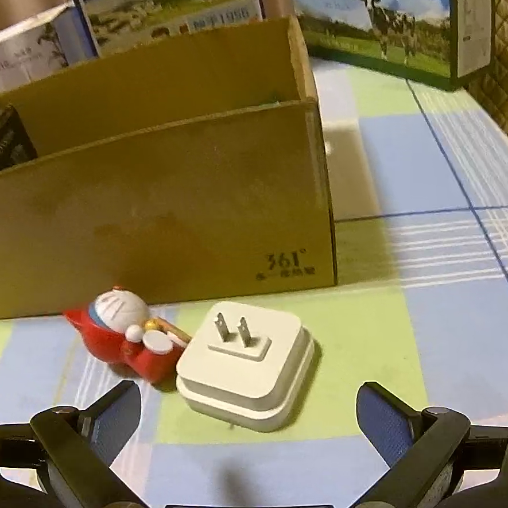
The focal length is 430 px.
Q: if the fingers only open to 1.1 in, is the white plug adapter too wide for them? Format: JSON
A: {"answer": true}
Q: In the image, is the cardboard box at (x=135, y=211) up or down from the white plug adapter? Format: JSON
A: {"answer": "up"}
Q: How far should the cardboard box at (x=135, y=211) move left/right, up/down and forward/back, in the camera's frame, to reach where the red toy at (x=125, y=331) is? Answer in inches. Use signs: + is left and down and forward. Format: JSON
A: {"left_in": 0, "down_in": 3, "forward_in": 0}
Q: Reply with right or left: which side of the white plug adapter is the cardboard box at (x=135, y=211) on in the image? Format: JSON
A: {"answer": "left"}
